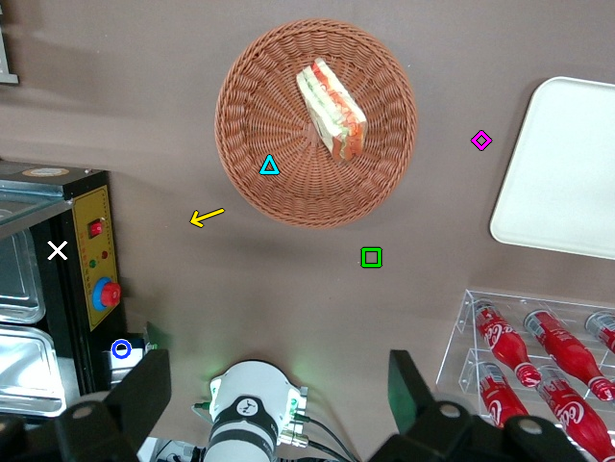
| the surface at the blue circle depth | 67.5cm |
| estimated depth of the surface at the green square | 66.9cm |
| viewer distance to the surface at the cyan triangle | 60.4cm |
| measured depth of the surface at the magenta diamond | 58.9cm |
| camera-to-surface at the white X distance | 53.3cm |
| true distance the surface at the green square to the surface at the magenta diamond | 26.1cm |
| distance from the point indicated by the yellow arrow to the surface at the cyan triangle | 18.0cm |
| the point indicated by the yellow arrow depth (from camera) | 66.0cm |
